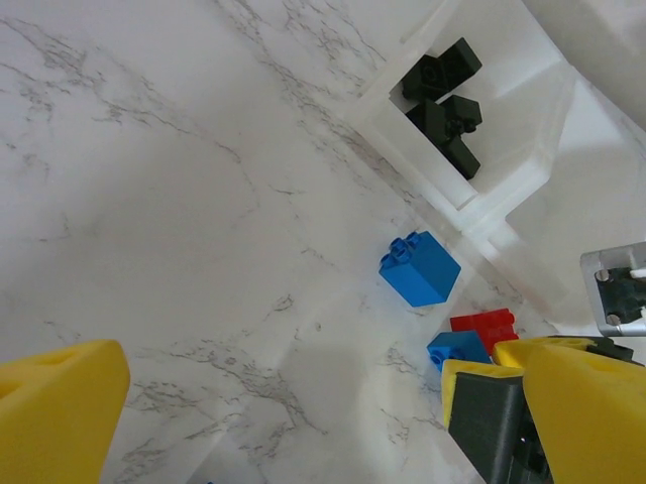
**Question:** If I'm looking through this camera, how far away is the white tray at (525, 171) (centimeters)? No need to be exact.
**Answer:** I'd say 27 centimeters.

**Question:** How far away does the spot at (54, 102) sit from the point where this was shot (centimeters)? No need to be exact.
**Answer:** The spot at (54, 102) sits about 20 centimeters away.

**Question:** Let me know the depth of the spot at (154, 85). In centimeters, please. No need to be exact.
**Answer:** 23 centimeters or so.

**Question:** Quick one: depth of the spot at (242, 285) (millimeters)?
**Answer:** I'd say 224 millimeters.

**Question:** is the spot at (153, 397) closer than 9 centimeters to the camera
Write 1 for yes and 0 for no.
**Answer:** 0

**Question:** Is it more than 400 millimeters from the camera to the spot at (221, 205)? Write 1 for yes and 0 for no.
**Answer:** 0

